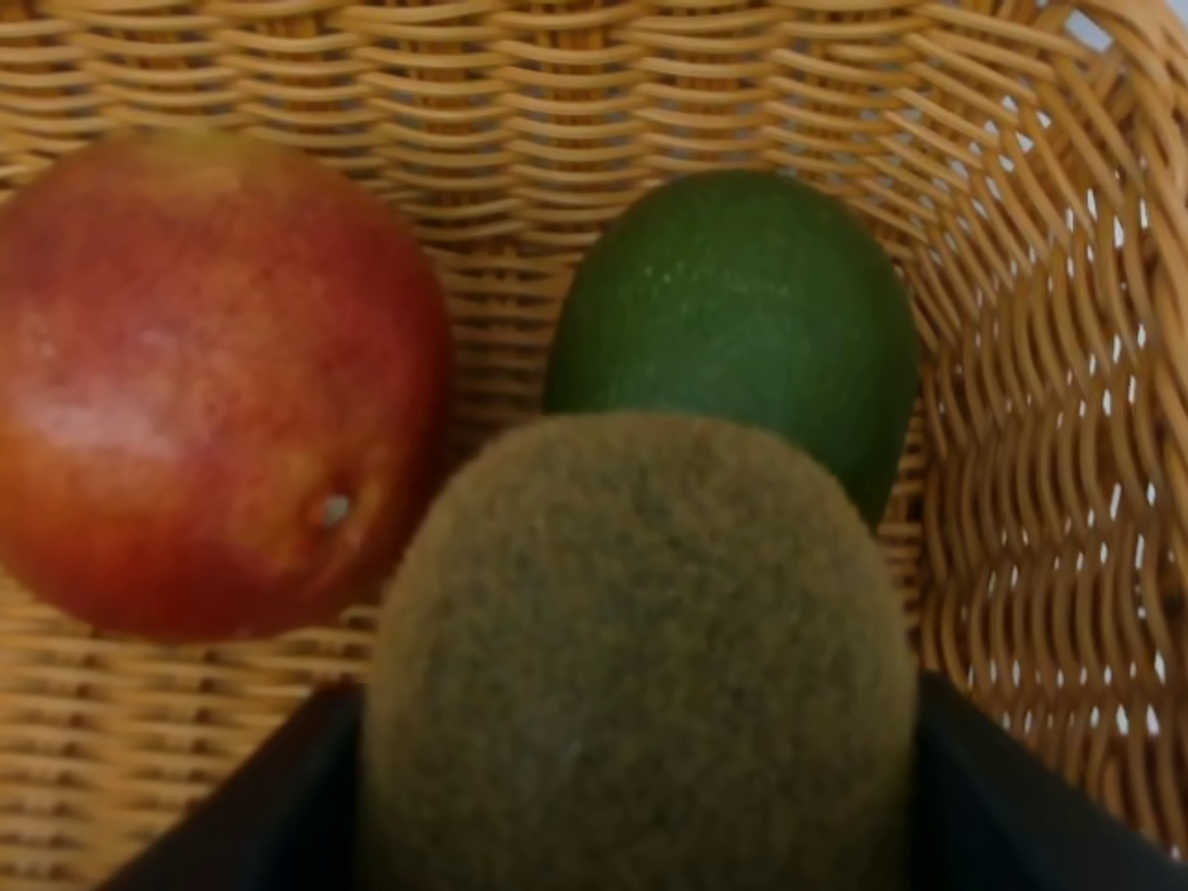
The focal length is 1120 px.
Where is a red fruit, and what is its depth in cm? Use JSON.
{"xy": [225, 325], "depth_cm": 13.8}
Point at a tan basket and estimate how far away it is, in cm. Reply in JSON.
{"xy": [1008, 153], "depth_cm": 18.5}
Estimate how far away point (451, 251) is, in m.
0.219
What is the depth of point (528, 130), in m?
0.195
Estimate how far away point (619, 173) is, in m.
0.203
